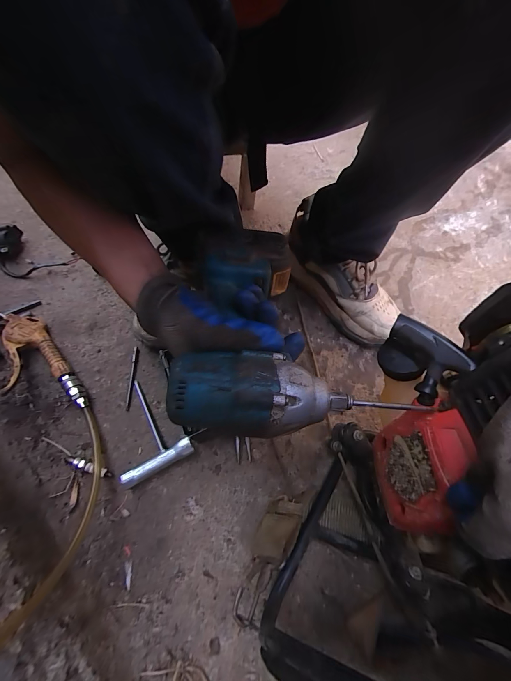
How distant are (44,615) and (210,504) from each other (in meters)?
0.174

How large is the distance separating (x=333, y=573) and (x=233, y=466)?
0.546 ft

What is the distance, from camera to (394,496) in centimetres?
28.2

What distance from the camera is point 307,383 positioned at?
22.5 cm

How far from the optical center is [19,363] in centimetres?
42.1

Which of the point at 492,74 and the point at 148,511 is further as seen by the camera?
the point at 148,511

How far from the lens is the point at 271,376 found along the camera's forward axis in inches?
8.60

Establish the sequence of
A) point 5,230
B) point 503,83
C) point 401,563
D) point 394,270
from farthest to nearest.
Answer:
1. point 394,270
2. point 5,230
3. point 401,563
4. point 503,83

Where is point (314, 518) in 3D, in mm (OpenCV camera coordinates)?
(70, 215, 358)

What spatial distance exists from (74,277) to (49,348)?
159 mm

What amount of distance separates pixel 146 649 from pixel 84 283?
1.683ft

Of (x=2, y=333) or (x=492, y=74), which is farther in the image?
(x=2, y=333)

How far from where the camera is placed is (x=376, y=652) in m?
0.292

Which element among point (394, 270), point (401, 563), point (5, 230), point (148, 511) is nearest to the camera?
point (401, 563)

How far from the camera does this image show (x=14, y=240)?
52.2 centimetres

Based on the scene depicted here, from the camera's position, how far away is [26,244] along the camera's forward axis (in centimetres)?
55.6

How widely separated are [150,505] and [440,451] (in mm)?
329

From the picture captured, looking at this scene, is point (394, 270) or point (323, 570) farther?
point (394, 270)

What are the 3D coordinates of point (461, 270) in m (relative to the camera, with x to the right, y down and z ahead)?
(0.471, -0.159, 0.680)

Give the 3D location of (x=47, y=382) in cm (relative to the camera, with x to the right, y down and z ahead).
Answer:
(-30.9, 6.2, 44.1)

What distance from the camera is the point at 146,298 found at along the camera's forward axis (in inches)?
10.48

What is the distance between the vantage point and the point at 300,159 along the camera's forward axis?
815 millimetres

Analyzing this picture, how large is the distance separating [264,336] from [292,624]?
322mm
